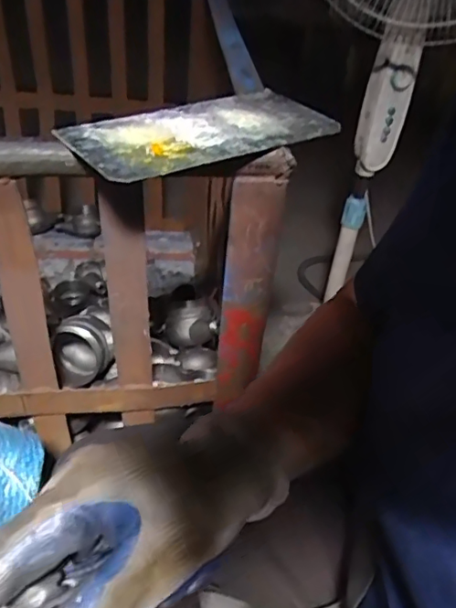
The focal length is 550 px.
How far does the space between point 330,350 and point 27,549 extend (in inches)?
8.58

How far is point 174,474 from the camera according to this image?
8.94 inches

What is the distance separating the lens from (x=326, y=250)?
173.3cm

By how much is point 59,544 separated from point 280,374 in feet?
0.609

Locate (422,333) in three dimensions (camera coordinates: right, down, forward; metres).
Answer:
(0.118, 0.018, 0.338)

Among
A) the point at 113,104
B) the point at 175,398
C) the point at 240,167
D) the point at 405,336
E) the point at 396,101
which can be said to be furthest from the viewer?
the point at 113,104

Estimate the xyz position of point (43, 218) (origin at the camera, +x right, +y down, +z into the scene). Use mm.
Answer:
(-517, -240, 1518)

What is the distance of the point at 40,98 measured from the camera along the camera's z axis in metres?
1.371

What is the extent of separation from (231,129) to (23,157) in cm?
17.8

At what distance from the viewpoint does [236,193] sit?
492mm

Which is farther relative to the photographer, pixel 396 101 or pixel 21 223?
pixel 396 101

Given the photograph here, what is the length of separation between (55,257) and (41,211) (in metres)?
0.147

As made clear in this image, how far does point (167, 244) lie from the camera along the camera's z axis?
1.598 meters

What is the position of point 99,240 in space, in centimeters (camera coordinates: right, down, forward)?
(-36.2, -18.0, 153.0)

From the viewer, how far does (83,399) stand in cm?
63.2

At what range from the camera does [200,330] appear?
948 millimetres

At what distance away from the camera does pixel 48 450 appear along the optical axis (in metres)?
0.684

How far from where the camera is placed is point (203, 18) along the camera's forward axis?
1.253 meters

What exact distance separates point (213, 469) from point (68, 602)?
0.077 m

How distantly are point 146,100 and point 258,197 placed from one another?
109.3 cm

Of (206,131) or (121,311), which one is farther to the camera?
(121,311)

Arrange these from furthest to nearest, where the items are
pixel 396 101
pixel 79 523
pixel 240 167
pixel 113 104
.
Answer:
pixel 113 104, pixel 396 101, pixel 240 167, pixel 79 523

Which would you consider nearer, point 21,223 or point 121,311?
point 21,223
